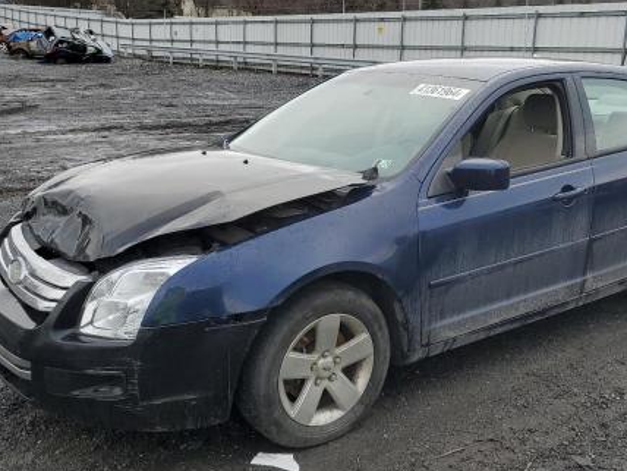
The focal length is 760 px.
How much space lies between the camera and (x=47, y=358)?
9.70ft

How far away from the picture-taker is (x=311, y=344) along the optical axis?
3241 mm

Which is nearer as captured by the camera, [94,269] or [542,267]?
[94,269]

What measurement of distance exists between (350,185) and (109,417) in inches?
55.0

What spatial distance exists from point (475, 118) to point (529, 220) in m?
0.60

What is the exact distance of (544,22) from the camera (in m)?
22.6

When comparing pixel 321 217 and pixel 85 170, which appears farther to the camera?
pixel 85 170

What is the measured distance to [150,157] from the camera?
166 inches

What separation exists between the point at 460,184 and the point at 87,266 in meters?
1.70

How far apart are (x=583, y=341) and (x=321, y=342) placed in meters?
2.01

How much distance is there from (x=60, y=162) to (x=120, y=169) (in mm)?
7814

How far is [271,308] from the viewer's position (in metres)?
3.02

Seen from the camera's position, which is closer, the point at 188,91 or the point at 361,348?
the point at 361,348

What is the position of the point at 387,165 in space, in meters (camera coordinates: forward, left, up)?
(3.67, -0.36, 0.34)

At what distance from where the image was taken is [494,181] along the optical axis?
11.3ft

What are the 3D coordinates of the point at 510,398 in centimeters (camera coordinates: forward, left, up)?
(375, -100, -82)

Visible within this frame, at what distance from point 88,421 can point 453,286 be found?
1.73 metres

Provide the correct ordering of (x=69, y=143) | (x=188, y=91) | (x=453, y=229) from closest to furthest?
1. (x=453, y=229)
2. (x=69, y=143)
3. (x=188, y=91)

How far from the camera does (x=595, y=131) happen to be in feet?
14.0

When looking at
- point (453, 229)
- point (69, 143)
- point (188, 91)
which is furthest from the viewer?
point (188, 91)

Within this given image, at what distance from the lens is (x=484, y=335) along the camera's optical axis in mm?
3833

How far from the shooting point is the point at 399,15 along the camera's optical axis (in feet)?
91.9

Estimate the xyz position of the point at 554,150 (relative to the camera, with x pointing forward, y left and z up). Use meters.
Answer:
(4.12, -1.34, 0.47)
